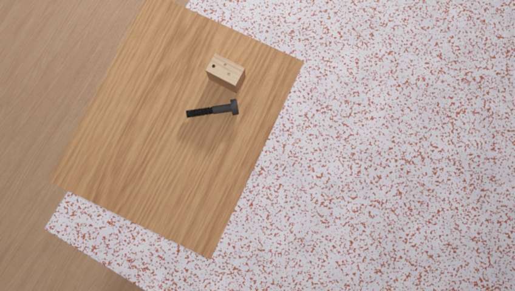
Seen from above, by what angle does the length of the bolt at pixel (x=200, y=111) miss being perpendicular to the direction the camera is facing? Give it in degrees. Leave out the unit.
9
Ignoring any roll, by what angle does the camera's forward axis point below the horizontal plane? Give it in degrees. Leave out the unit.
83
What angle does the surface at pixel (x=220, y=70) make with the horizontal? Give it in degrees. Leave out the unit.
0
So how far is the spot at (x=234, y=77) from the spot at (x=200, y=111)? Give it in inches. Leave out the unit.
3.7
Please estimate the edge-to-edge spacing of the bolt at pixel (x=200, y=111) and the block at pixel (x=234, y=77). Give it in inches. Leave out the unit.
0.6
